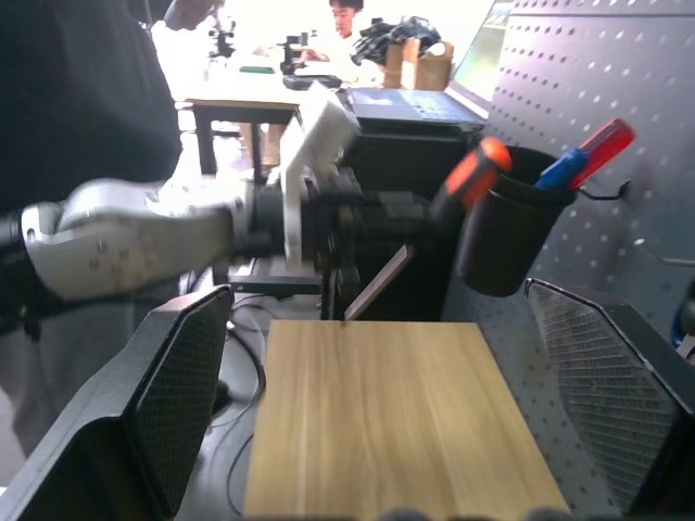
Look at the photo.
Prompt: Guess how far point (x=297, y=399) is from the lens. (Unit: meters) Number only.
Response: 0.464

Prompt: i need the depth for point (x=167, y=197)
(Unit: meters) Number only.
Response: 0.255

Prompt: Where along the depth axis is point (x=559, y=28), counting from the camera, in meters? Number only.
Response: 0.415

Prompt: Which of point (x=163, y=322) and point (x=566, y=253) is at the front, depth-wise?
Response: point (x=163, y=322)

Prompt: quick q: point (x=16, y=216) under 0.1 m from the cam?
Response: Nope.

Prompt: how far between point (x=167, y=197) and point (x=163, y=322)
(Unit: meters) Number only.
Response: 0.199

